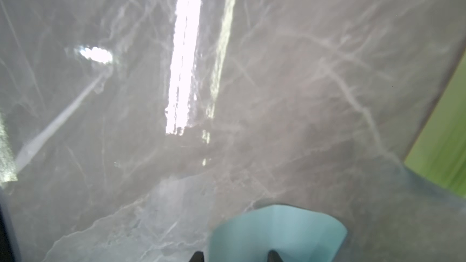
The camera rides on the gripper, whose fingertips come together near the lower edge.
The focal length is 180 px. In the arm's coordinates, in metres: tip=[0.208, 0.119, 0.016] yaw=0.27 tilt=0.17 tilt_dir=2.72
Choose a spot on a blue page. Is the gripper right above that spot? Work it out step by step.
Blue page: at (277, 237)
Going straight down, the gripper lands at: (239, 250)
Offset right in the image ≈ 0.020 m
Offset up in the image ≈ 0.012 m
Image right, in the arm's axes = (cos(yaw), sin(yaw)) = (cos(0.27), sin(0.27)) = (0.964, 0.267)
Image up, in the arm's axes = (-sin(yaw), cos(yaw)) = (-0.267, 0.964)
Move = offset right × image right + offset up × image up = 0.020 × (0.964, 0.267) + 0.012 × (-0.267, 0.964) = (0.016, 0.017) m
New position = tip + move = (0.208, 0.119) + (0.016, 0.017) = (0.224, 0.136) m
Distance to move = √(0.016² + 0.017²) = 0.023 m
Lined up (within 0.02 m)? 0.023 ≥ 0.02, so no
